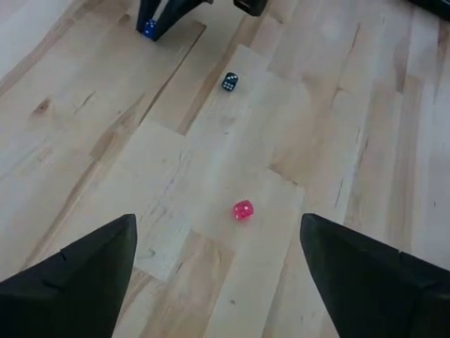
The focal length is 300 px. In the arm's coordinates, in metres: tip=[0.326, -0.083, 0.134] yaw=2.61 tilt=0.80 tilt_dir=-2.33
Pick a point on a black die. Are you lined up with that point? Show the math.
Black die: pixel (229, 82)
Where the gripper would land, going straight down: (163, 270)
Offset right in the picture: about 0.061 m
Offset up in the picture: about 0.192 m
Picture right, in the arm's axes = (cos(yaw), sin(yaw)) = (cos(2.61), sin(2.61)) = (-0.862, 0.507)
Picture up, in the arm's axes = (-sin(yaw), cos(yaw)) = (-0.507, -0.862)
Move = offset right * picture right + offset up * picture up = 0.061 * (-0.862, 0.507) + 0.192 * (-0.507, -0.862) = (-0.150, -0.135) m
Goal = tip + move = (0.326, -0.083) + (-0.150, -0.135) = (0.176, -0.218) m
Distance to move = sqrt((-0.150)^2 + (-0.135)^2) = 0.202 m
Lined up (within 0.02 m)? 0.202 >= 0.02, so no
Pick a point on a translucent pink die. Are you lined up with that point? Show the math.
Translucent pink die: pixel (243, 210)
Where the gripper would land, going straight down: (163, 270)
Offset right in the picture: about 0.066 m
Offset up in the picture: about 0.050 m
Picture right, in the arm's axes = (cos(yaw), sin(yaw)) = (cos(2.61), sin(2.61)) = (-0.862, 0.507)
Picture up, in the arm's axes = (-sin(yaw), cos(yaw)) = (-0.507, -0.862)
Move = offset right * picture right + offset up * picture up = 0.066 * (-0.862, 0.507) + 0.050 * (-0.507, -0.862) = (-0.082, -0.010) m
Goal = tip + move = (0.326, -0.083) + (-0.082, -0.010) = (0.244, -0.093) m
Distance to move = sqrt((-0.082)^2 + (-0.010)^2) = 0.083 m
Lined up (within 0.02 m)? 0.083 >= 0.02, so no
